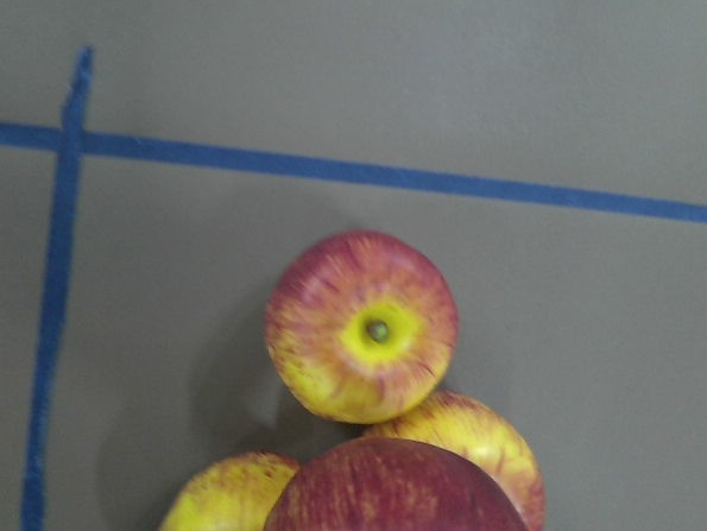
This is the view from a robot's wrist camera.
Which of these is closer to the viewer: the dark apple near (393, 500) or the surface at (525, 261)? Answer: the dark apple near (393, 500)
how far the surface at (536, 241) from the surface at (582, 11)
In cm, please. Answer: 11.6 cm
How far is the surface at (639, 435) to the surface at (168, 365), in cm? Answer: 23.1 cm
